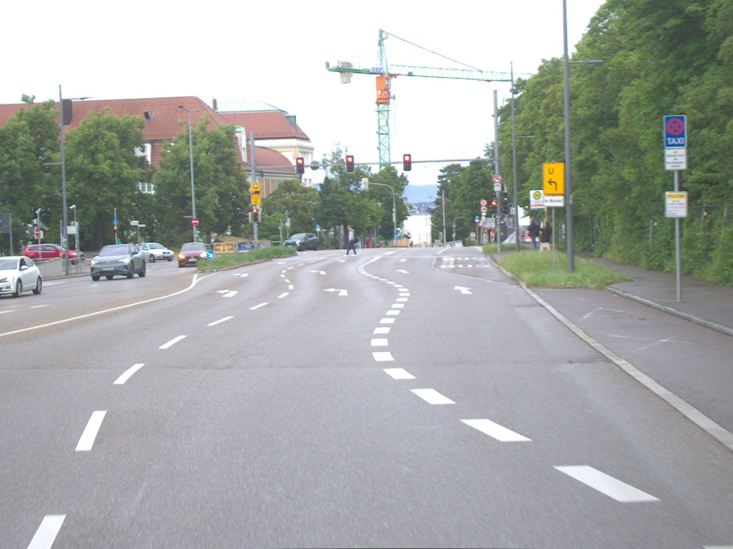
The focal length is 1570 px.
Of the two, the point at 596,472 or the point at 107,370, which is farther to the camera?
the point at 107,370

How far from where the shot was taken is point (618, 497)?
9.41 metres

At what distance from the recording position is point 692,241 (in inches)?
1956

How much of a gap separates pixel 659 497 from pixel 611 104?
216 ft

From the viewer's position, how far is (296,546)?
7.98 metres

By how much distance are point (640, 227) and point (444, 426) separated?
165 feet

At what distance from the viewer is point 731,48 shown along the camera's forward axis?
45.4 meters

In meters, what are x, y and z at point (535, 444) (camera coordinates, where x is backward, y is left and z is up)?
(-11.86, -1.28, -1.27)

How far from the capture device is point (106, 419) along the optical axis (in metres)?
13.9

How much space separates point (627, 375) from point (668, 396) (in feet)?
7.92

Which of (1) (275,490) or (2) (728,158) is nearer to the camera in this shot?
(1) (275,490)

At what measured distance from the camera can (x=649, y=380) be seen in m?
16.6

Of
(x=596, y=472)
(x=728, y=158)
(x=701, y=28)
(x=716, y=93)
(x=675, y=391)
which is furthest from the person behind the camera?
(x=701, y=28)

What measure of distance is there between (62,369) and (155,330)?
7.78 metres

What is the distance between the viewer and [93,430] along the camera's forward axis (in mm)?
13079

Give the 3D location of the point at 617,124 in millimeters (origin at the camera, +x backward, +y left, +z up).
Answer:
(-73810, -11829, 7031)

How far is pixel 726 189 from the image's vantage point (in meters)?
41.7

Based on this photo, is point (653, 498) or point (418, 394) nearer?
point (653, 498)

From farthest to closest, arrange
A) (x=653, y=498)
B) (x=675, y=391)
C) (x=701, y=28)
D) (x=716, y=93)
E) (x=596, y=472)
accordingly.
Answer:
1. (x=701, y=28)
2. (x=716, y=93)
3. (x=675, y=391)
4. (x=596, y=472)
5. (x=653, y=498)

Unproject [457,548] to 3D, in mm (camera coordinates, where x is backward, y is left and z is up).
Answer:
(-7870, -456, -1367)

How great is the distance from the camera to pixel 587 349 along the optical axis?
21523 mm

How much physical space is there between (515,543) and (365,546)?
30.1 inches

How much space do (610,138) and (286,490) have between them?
65.3 meters
